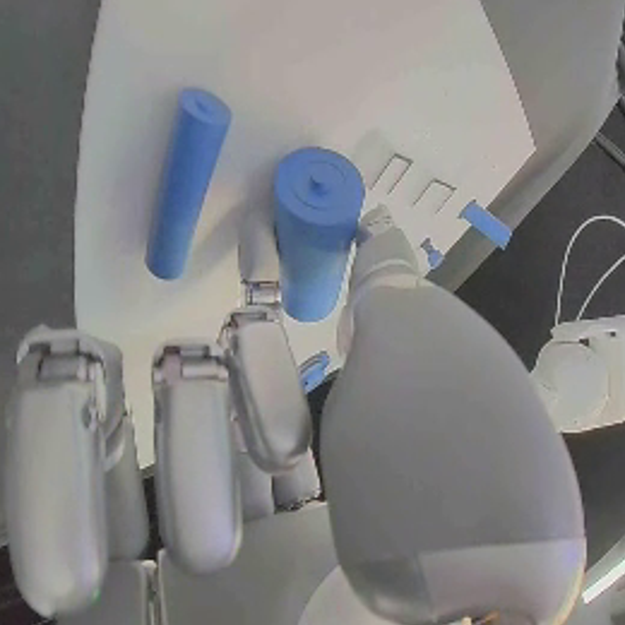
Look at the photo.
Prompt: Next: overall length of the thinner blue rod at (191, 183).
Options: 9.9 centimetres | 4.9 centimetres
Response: 4.9 centimetres

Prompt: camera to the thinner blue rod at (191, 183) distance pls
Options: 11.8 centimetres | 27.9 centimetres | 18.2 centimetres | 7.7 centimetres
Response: 7.7 centimetres

